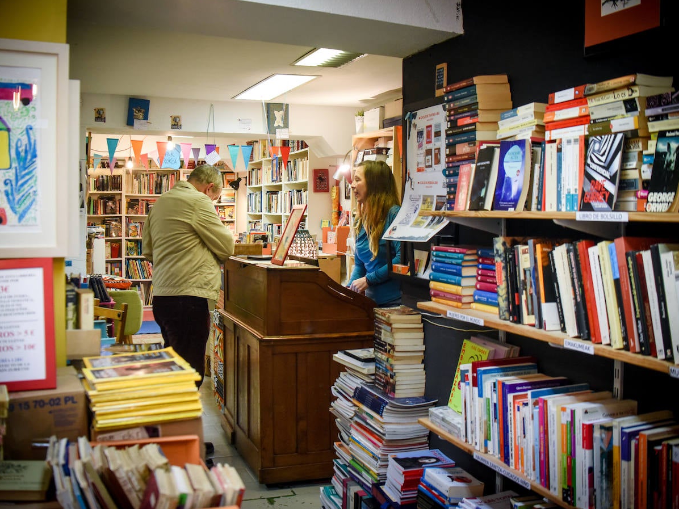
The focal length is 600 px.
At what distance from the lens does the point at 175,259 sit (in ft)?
11.9

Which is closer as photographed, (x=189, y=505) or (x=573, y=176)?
(x=189, y=505)

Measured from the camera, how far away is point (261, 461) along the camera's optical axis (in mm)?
3376

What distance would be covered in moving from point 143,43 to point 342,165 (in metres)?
2.93

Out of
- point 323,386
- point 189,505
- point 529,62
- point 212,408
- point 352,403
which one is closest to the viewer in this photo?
point 189,505

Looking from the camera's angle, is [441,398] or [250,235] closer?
[441,398]

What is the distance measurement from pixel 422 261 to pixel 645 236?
1279mm

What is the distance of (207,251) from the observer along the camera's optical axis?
3713 mm

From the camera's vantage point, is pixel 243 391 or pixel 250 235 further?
pixel 250 235

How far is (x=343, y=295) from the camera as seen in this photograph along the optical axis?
11.5 feet

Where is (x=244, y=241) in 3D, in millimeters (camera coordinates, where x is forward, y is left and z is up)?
(8708, 1376, 189)

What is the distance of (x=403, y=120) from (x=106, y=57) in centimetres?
276

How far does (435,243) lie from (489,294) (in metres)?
0.66

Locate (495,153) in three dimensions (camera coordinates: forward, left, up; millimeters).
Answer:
(2072, -532, 344)

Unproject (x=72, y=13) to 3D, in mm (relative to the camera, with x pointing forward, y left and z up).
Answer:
(2374, 1062, 957)

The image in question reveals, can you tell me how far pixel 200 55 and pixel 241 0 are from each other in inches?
94.6

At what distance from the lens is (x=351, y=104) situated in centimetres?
697

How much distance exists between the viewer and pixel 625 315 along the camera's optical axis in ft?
5.16

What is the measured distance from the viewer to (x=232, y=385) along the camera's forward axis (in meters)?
4.02

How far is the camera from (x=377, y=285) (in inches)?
131

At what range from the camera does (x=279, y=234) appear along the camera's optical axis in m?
8.33

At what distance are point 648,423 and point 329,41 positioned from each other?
2046mm

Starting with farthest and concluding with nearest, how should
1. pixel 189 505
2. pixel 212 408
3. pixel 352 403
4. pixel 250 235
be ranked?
1. pixel 250 235
2. pixel 212 408
3. pixel 352 403
4. pixel 189 505
